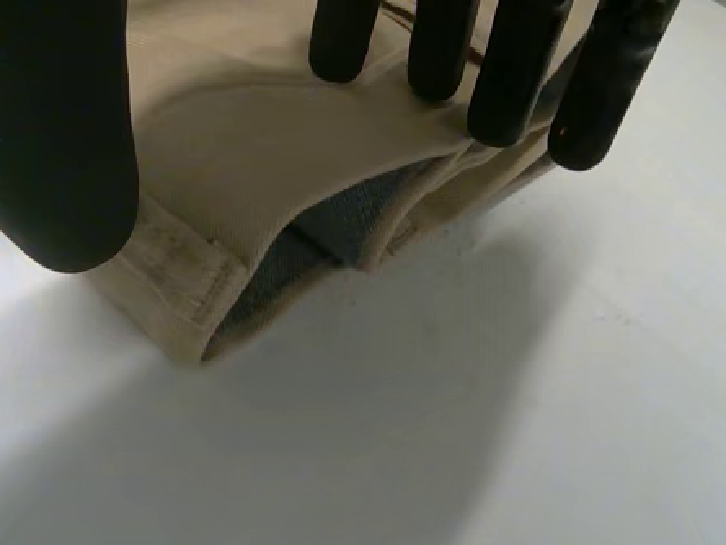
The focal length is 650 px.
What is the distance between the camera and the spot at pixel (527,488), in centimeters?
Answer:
approx. 13.2 centimeters
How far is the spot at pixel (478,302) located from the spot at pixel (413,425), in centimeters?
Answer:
approx. 4.5 centimeters
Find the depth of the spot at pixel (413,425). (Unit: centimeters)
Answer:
approx. 13.4 centimeters
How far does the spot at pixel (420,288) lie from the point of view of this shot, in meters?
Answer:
approx. 0.162 meters
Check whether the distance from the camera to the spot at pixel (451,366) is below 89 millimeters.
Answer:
no
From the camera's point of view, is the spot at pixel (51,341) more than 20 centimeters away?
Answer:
no
